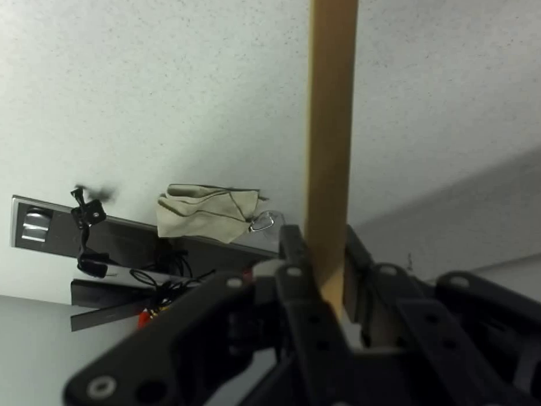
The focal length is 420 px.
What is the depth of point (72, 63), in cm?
38.4
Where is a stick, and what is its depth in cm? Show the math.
Location: (331, 122)
Opposite edges: (306, 153), (350, 155)
Apparent span = sqrt((350 - 306)^2 + (155 - 153)^2) = 44 px
True span ≈ 1.4 cm
Depth = focal length * true span / apparent span = 420 * 1.4 / 44 = 13.4 cm
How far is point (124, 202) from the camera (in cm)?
67.3
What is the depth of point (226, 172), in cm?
56.0
